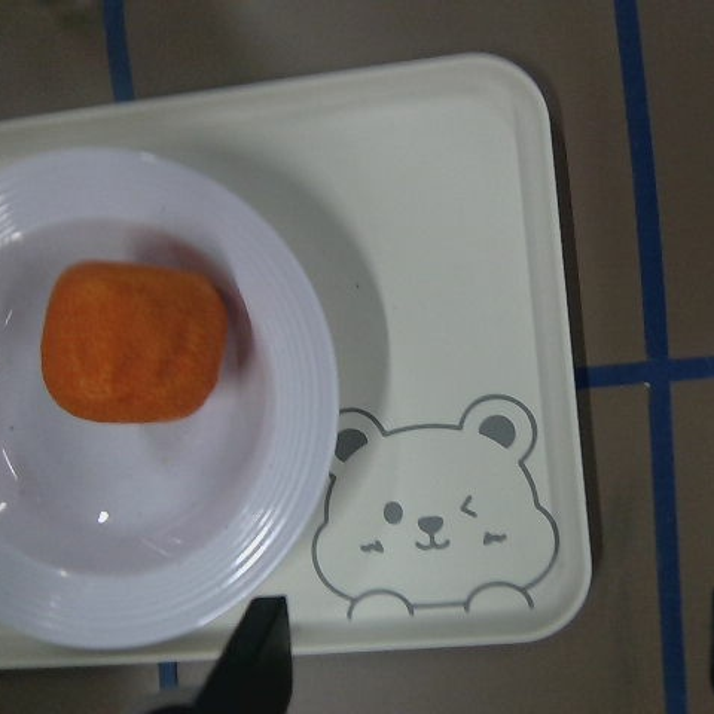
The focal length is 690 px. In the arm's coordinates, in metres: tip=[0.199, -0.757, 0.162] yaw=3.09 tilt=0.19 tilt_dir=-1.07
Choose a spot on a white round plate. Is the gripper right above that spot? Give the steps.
White round plate: at (116, 534)
Where the gripper would land: (507, 500)
Gap right in the picture ≈ -0.189 m
Gap up in the picture ≈ -0.017 m
Picture right, in the arm's axes = (cos(yaw), sin(yaw)) = (cos(3.09), sin(3.09)) = (-0.999, 0.052)
Picture up, in the arm's axes = (-sin(yaw), cos(yaw)) = (-0.052, -0.999)
Move = gap right × picture right + gap up × picture up = -0.189 × (-0.999, 0.052) + (-0.017) × (-0.052, -0.999) = (0.190, 0.007) m
Goal = tip + move = (0.199, -0.757) + (0.190, 0.007) = (0.389, -0.750) m
Distance to move = √(0.190² + 0.007²) = 0.190 m
Lined up (within 0.02 m)? 0.190 ≥ 0.02, so no
